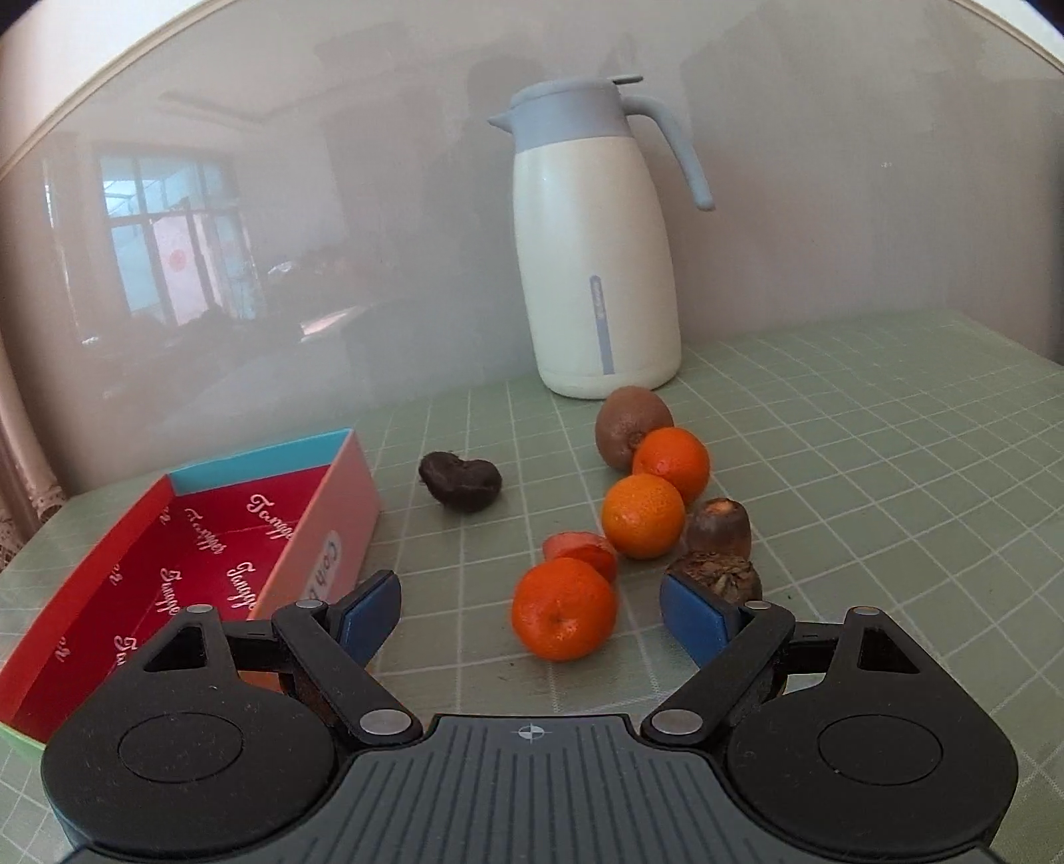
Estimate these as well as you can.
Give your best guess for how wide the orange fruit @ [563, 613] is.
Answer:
0.037 m
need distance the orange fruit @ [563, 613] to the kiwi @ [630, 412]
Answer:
0.137 m
